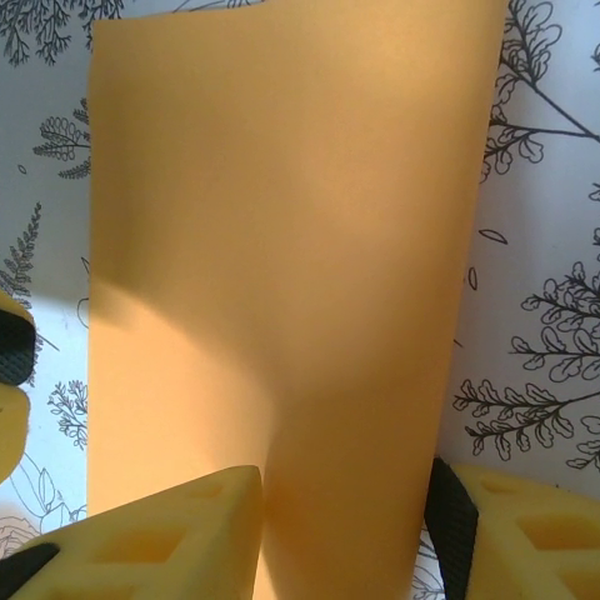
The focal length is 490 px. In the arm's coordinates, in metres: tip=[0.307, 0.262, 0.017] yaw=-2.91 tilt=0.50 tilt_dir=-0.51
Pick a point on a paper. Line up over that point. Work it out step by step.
Paper: at (281, 250)
Spot straight below the gripper: (353, 485)
Error right in the picture ≈ -0.013 m
Error up in the picture ≈ 0.044 m
Picture right, in the arm's axes = (cos(yaw), sin(yaw)) = (cos(-2.91), sin(-2.91)) = (-0.973, -0.230)
Picture up, in the arm's axes = (-sin(yaw), cos(yaw)) = (0.230, -0.973)
Move = error right * picture right + error up * picture up = -0.013 * (-0.973, -0.230) + 0.044 * (0.230, -0.973) = (0.023, -0.040) m
New position = tip + move = (0.307, 0.262) + (0.023, -0.040) = (0.330, 0.222) m
Length of the move = sqrt(0.023^2 + (-0.040)^2) = 0.046 m
Lined up already (within 0.02 m)? 0.046 >= 0.02, so no
